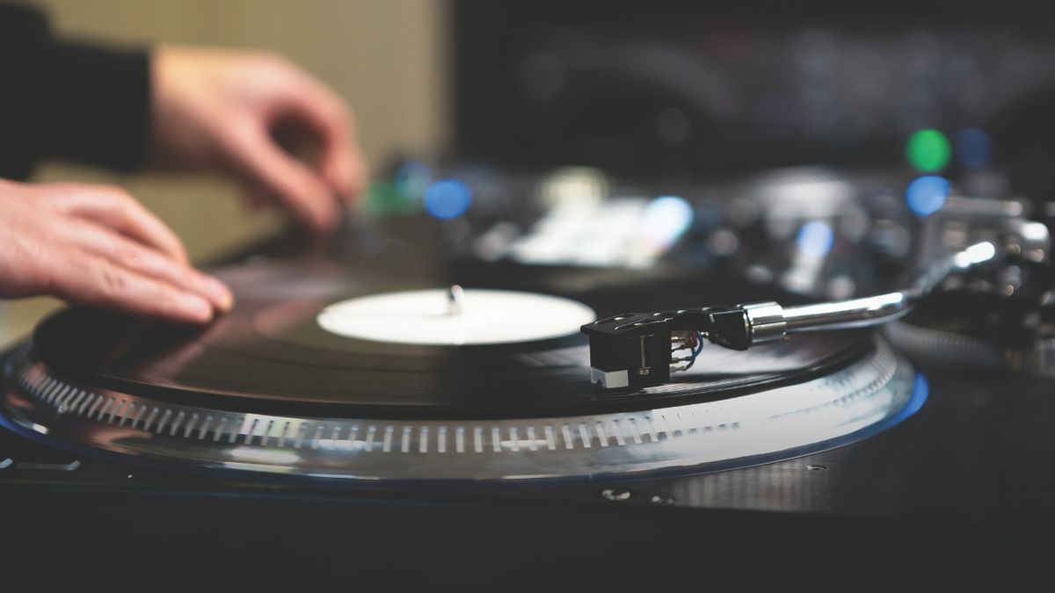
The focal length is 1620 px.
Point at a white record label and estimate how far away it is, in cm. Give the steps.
Location: (455, 318)
Opposite edges: (316, 318), (595, 315)
Size in the image = sqrt((595 - 316)^2 + (318 - 315)^2) = 279 px
Real size ≈ 10.8 cm
Depth = focal length * real size / size in the image = 1620 * 10.8 / 279 = 62.7 cm
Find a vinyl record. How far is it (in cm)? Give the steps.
Location: (401, 360)
Opposite edges: (33, 347), (869, 341)
Size in the image = sqrt((869 - 33)^2 + (347 - 341)^2) = 836 px
Real size ≈ 28.2 cm
Depth = focal length * real size / size in the image = 1620 * 28.2 / 836 = 54.6 cm
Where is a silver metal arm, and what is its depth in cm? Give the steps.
Location: (863, 307)
Opposite edges: (751, 335), (996, 256)
Size in the image = sqrt((996 - 751)^2 + (335 - 256)^2) = 257 px
Real size ≈ 8.4 cm
Depth = focal length * real size / size in the image = 1620 * 8.4 / 257 = 52.9 cm
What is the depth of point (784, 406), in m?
0.511
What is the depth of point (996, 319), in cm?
58.6
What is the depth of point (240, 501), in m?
0.461
